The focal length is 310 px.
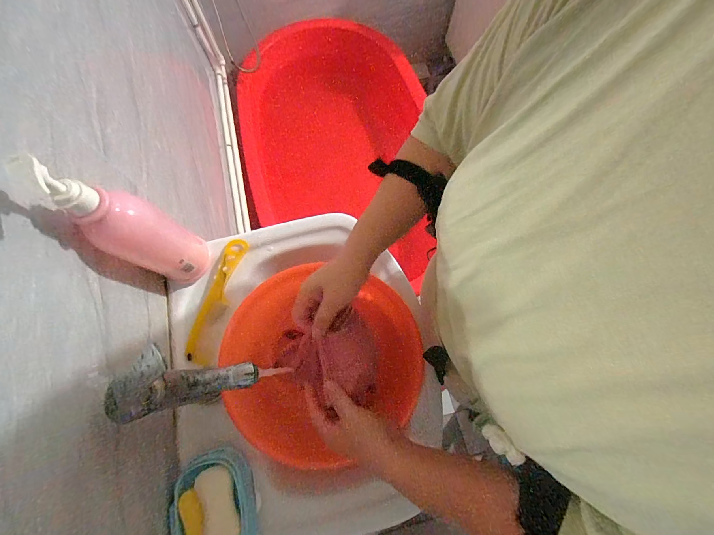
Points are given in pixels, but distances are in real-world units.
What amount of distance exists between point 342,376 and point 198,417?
0.210 meters

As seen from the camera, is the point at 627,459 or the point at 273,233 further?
the point at 273,233

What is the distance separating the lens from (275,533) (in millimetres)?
410

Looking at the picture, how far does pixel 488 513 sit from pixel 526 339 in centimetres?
19.5

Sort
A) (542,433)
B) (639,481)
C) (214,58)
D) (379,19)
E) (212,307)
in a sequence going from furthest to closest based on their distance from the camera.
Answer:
(379,19) → (214,58) → (212,307) → (542,433) → (639,481)

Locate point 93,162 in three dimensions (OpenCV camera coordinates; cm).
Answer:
(-35.6, -14.1, 42.2)

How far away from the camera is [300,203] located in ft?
5.485

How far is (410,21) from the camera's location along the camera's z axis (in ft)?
5.435

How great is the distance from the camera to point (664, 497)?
149mm

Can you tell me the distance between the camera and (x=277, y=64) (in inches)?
54.21

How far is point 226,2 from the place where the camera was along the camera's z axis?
130.1cm

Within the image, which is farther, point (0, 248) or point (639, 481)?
point (0, 248)

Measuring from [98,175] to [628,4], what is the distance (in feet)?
1.827

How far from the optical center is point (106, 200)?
1.116 feet

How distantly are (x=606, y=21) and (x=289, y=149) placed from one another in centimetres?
151.0

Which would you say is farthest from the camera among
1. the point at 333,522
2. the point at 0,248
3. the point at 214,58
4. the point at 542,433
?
the point at 214,58

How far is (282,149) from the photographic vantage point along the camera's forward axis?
1519mm

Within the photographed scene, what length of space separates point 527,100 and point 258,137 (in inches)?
57.56

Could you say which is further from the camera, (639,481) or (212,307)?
(212,307)

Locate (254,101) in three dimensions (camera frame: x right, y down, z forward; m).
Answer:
(-0.451, -0.730, 1.373)

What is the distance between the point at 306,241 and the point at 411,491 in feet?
1.271

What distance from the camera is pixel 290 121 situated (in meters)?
1.489

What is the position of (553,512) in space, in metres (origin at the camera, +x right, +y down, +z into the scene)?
(0.170, 0.212, 0.271)
